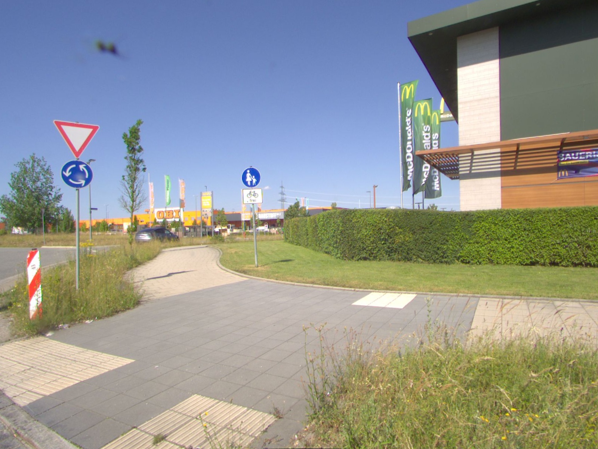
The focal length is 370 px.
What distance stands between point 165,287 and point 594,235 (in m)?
10.1

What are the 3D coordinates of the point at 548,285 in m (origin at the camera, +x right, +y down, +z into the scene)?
(4.82, 1.13, 6.99)

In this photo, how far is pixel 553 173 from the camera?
13915 millimetres

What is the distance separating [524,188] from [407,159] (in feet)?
31.3

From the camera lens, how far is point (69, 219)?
63386 millimetres

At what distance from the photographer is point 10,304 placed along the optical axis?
695 centimetres

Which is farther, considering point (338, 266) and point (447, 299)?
point (338, 266)

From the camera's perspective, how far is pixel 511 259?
375 inches

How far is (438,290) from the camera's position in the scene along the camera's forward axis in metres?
6.91

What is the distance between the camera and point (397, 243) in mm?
11402

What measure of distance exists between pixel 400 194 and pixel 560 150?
428 inches

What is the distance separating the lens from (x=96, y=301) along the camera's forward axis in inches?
246

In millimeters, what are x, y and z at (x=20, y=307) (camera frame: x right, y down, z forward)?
(-4385, 1250, 5844)

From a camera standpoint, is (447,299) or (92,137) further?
(92,137)

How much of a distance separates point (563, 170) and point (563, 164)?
0.68ft

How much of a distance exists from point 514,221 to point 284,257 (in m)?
8.02

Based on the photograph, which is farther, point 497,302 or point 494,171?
point 494,171

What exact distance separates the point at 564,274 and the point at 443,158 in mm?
9313

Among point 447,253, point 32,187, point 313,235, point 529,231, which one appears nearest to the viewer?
point 529,231

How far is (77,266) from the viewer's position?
10020 mm

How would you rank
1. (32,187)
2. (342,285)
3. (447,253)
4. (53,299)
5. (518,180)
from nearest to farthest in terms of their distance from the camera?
1. (53,299)
2. (342,285)
3. (447,253)
4. (518,180)
5. (32,187)

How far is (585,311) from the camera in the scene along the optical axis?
5.17 m

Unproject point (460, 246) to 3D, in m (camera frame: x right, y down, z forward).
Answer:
(4.53, 0.60, 10.22)
